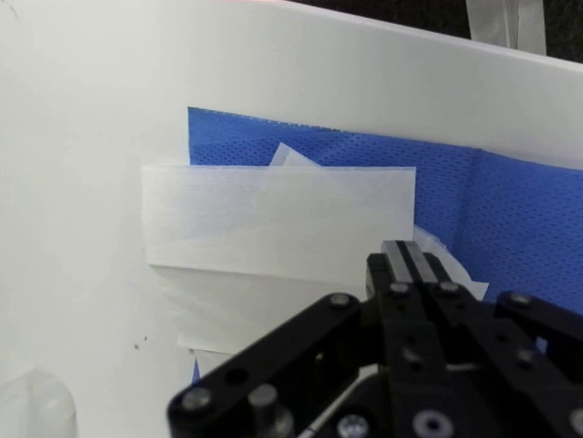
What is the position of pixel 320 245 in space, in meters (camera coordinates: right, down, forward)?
(0.020, 0.017, 0.274)

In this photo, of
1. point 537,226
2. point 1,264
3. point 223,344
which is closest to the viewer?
point 537,226

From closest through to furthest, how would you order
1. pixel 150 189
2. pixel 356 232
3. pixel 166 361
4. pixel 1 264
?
pixel 356 232
pixel 150 189
pixel 166 361
pixel 1 264

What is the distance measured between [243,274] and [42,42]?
0.232 metres

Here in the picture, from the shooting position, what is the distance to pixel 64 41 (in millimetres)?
318

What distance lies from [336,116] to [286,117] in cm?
3.4

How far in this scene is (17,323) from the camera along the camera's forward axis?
475 mm

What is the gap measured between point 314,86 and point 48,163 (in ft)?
0.828

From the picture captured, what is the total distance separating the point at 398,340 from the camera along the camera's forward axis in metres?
0.094

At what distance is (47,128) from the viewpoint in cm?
35.5

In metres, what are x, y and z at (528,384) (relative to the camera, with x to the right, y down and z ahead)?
(0.045, 0.032, 0.077)

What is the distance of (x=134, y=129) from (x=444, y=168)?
0.735 feet

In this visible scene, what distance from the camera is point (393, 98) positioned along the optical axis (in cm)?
23.4

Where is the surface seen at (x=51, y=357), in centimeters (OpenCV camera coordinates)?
(-26.0, 15.0, 47.1)

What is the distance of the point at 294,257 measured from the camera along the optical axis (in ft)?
0.935

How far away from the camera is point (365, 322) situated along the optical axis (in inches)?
4.63

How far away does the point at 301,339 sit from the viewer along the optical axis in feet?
0.339

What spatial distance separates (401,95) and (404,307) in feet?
0.508

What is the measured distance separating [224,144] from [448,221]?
15.5 cm

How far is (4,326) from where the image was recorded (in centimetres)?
48.8

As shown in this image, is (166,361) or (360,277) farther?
(166,361)

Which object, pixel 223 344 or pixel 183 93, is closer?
pixel 183 93

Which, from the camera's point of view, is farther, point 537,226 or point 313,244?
point 313,244
